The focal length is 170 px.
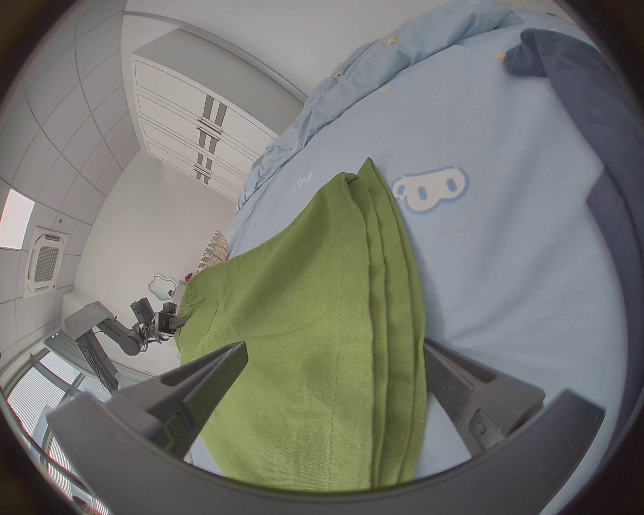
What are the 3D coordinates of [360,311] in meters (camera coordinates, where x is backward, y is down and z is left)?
(-0.085, 0.027, -0.020)

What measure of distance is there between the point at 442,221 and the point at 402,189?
0.141 ft

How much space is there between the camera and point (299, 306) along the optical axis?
0.12 meters

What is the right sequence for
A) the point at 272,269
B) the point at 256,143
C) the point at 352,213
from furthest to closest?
the point at 256,143
the point at 272,269
the point at 352,213

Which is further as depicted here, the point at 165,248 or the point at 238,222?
the point at 165,248

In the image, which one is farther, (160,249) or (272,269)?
(160,249)

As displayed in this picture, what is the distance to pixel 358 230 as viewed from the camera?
0.359ft

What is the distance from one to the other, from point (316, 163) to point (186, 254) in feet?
11.88

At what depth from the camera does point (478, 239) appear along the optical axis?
2.50 inches

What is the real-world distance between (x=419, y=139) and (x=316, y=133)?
0.38m

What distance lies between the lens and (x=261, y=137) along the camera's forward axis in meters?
1.12

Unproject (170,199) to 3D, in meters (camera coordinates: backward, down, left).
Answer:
(-2.576, -1.125, 2.857)

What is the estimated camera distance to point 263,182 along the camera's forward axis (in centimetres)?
72.7

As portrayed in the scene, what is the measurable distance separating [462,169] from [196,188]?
3839mm

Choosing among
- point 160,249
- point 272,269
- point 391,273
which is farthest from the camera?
point 160,249

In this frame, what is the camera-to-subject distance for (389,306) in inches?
3.11

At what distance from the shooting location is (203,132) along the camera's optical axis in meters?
1.14

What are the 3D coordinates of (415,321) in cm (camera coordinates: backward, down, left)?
(-7.0, 2.8, -4.2)

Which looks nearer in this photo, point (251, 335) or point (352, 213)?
point (352, 213)

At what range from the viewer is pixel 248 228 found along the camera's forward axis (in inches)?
19.63

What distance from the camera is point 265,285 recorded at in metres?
0.14

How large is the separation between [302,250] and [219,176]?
7.469ft

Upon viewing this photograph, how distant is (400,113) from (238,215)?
3.312 ft
